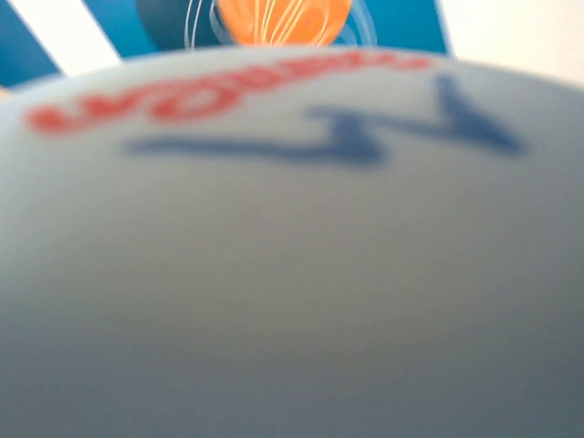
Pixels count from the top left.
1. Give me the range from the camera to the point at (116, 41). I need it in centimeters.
49.8 cm.
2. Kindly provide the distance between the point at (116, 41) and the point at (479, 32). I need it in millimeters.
460 mm.
